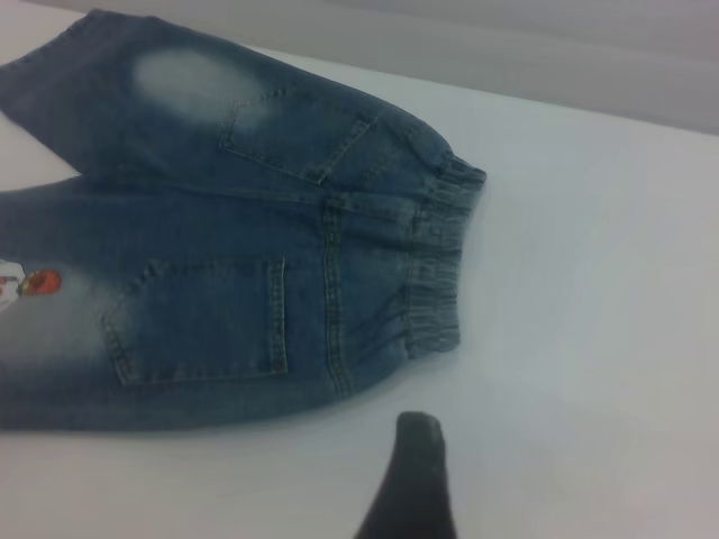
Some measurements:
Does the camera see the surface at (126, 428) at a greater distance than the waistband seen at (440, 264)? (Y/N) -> N
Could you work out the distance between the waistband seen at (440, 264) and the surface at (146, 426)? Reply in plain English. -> About 25.7 cm, straight-line.
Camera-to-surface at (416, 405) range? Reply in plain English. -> About 50.1 cm.
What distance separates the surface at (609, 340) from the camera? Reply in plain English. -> 54.3 cm or so.
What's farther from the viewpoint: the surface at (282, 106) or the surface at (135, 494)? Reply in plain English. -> Looks like the surface at (282, 106).
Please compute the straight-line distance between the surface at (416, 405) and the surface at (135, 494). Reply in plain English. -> The distance is about 20.1 cm.
